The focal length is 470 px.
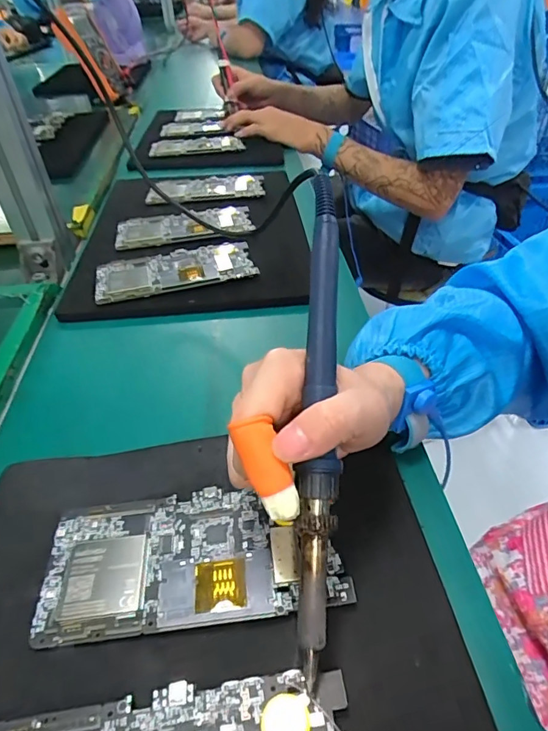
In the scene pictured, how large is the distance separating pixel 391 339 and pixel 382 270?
649 mm

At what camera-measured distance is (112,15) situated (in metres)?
1.393

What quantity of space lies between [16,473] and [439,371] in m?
0.280

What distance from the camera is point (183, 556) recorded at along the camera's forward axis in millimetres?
249

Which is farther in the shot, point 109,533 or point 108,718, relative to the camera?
point 109,533

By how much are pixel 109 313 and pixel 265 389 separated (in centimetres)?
27.6

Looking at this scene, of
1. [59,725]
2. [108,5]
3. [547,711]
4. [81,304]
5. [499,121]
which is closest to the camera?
[59,725]

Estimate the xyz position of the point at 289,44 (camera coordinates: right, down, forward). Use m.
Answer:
(0.053, -1.064, 1.554)

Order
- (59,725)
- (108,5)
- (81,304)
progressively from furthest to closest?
(108,5) → (81,304) → (59,725)

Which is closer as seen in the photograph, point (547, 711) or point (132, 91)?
point (547, 711)

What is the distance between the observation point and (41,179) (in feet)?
1.555

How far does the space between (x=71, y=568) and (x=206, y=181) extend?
561mm

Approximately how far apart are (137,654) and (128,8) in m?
1.700

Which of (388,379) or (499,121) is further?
(499,121)

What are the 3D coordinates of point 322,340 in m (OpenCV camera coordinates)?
(0.024, -0.012, 0.228)

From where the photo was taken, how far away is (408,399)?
0.935 feet

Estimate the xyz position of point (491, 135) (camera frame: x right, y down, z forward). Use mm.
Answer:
(302, -319, 643)

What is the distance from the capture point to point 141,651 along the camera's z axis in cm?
21.9

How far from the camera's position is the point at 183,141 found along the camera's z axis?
32.33 inches

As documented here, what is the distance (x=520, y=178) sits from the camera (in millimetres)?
849

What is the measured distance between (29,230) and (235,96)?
0.568 m

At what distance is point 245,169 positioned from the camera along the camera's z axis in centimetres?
72.4

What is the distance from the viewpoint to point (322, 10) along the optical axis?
4.794 ft
